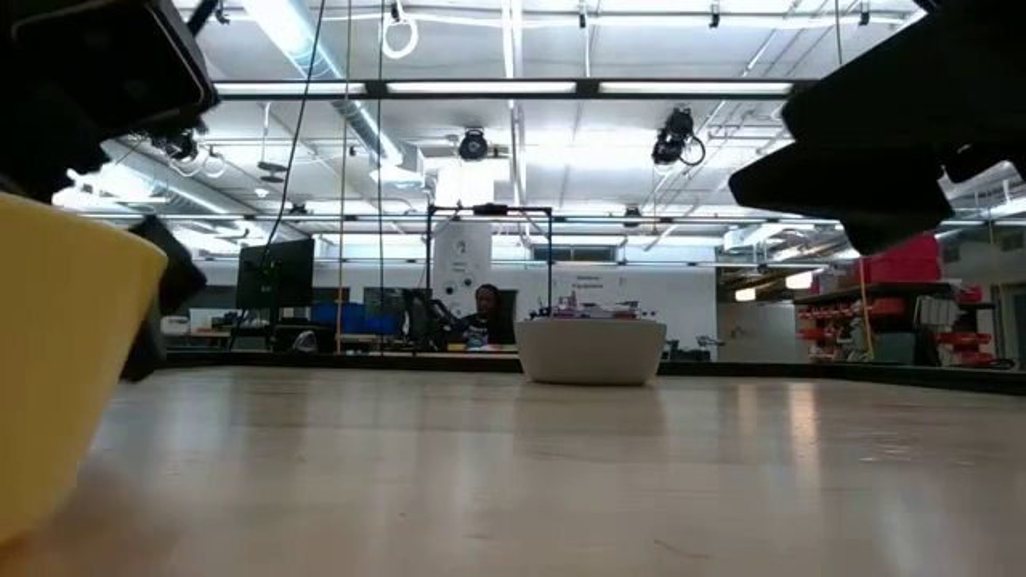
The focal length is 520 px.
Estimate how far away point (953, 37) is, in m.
0.128
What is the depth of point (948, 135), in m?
0.130
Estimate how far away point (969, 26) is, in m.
0.128
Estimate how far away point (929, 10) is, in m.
0.192
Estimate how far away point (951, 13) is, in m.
0.127
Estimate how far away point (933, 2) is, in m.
0.190
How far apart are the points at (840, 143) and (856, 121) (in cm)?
0.7
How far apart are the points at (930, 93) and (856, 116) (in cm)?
1.6
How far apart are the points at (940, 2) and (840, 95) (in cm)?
10.5
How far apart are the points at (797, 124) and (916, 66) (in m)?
0.029
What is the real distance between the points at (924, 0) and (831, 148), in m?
0.070
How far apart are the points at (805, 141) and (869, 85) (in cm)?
1.9
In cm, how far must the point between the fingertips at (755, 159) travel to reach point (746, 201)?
2.1
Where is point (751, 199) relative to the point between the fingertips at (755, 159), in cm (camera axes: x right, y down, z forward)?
0.7, 0.9, 1.8
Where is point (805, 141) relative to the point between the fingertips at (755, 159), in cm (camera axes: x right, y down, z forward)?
0.3, 0.1, -2.2
